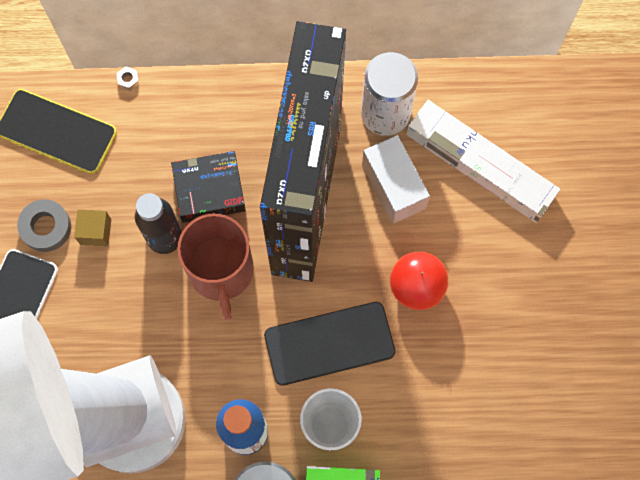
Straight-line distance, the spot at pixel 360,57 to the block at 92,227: 3 feet.
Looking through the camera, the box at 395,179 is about 4 feet away.
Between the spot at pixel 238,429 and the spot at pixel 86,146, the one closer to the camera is the spot at pixel 238,429.
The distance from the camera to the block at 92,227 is 4 feet.
